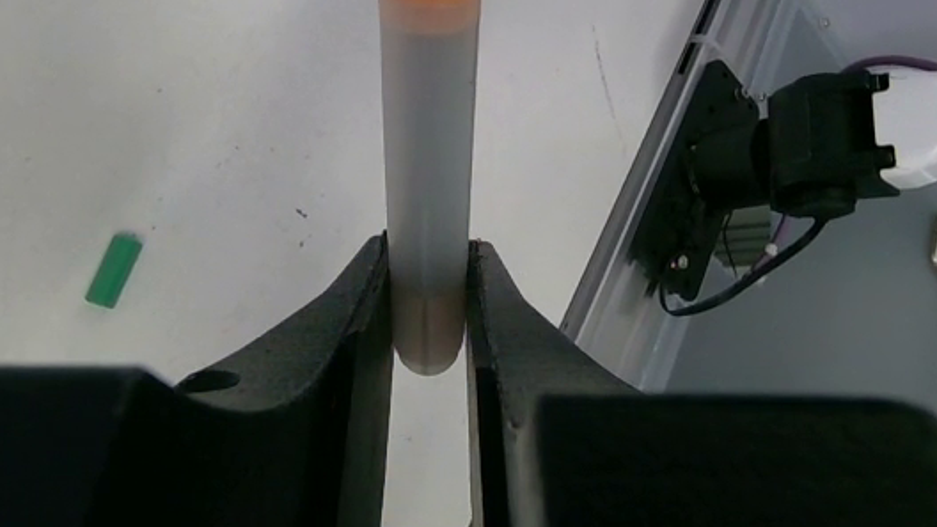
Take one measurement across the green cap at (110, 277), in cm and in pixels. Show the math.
True size ~ 3.3 cm
Edge pixels: (98, 305), (131, 233)
Size in pixels = sqrt((131 - 98)**2 + (305 - 233)**2) = 79 px
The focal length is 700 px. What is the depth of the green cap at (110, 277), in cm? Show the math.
Distance from the camera = focal length * true size / size in pixels = 700 * 3.3 / 79 = 29.2 cm
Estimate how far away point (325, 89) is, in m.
0.375
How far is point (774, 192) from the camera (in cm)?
45.4
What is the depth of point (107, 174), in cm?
30.7
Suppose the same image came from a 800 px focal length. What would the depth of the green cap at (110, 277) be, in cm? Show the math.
Distance from the camera = focal length * true size / size in pixels = 800 * 3.3 / 79 = 33.4 cm
